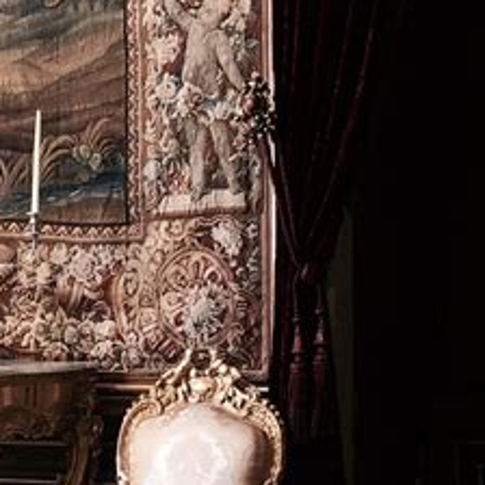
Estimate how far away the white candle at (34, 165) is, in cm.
531.6
